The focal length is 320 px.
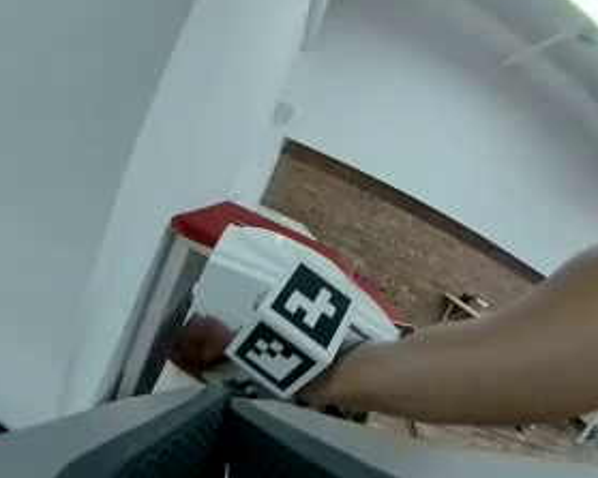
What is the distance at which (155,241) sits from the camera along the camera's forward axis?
2.605 ft

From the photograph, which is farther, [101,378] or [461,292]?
[461,292]

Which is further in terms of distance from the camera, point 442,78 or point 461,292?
point 461,292

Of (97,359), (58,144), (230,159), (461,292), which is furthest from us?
(461,292)

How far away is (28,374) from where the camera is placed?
1.615 feet

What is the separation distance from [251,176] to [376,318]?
2296 millimetres

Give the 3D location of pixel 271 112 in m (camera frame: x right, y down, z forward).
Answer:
(-0.186, -0.952, 2.358)

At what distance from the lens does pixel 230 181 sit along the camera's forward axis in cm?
173.7

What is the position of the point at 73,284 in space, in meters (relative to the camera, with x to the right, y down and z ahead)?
(-0.388, 0.079, 0.473)

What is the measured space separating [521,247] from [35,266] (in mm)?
3891

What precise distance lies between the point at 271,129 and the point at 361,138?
2.681 ft

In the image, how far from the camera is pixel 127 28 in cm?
41.6

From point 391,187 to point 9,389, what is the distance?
3086 mm

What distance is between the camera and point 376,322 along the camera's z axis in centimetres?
42.7

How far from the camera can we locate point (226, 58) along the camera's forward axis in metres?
0.722

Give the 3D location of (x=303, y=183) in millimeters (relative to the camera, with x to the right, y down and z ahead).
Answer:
(47, -520, 3036)

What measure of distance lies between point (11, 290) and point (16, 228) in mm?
129

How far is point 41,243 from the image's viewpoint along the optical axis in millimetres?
456

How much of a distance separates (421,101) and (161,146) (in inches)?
114.26

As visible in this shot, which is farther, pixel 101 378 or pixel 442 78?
pixel 442 78

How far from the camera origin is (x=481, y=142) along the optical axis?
2.974 metres

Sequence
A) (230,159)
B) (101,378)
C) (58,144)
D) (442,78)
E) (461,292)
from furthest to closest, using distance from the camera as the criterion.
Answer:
(461,292) → (442,78) → (230,159) → (101,378) → (58,144)

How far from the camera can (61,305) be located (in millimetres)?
477
